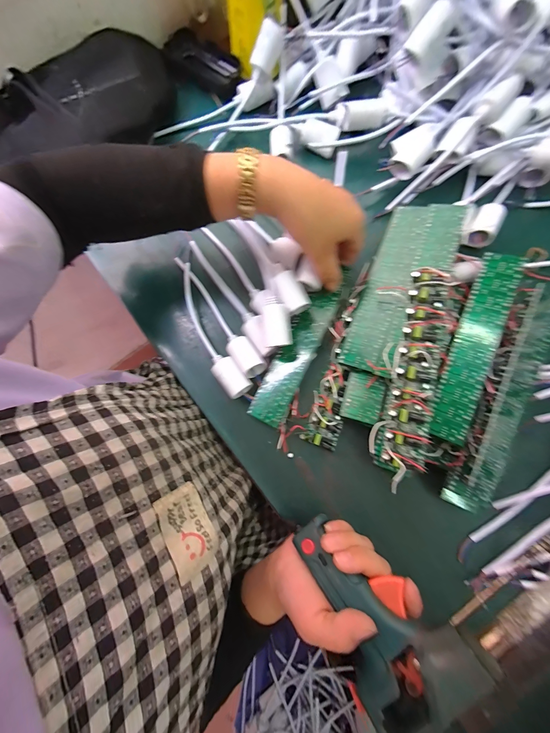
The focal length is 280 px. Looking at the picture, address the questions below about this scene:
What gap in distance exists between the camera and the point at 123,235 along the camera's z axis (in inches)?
11.50

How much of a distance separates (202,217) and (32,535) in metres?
0.27

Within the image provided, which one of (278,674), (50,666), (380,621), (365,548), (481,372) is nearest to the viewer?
(50,666)

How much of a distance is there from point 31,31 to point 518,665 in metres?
0.87

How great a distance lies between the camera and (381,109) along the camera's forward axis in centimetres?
33.8

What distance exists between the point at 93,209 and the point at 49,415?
19.1cm

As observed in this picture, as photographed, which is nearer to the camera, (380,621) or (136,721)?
(136,721)

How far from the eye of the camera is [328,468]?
0.31 metres

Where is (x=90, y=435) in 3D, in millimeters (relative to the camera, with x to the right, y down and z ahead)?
(-125, 47, 191)

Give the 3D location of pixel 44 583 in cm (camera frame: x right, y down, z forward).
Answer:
(-12.0, 11.4, 14.7)

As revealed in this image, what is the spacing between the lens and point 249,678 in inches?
23.96

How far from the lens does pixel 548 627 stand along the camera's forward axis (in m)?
0.27

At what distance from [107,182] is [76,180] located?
0.02m

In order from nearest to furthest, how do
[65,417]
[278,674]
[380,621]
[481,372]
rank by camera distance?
[65,417], [380,621], [481,372], [278,674]

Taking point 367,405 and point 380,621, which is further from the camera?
point 367,405

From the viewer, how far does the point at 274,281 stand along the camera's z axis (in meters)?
0.30

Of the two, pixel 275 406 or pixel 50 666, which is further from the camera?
pixel 275 406

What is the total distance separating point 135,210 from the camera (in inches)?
10.24

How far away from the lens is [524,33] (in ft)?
0.95

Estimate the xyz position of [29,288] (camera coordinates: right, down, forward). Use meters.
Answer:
(-0.191, -0.060, 0.220)

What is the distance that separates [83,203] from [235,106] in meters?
0.28

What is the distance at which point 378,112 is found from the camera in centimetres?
33.9

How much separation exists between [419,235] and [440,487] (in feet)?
0.89
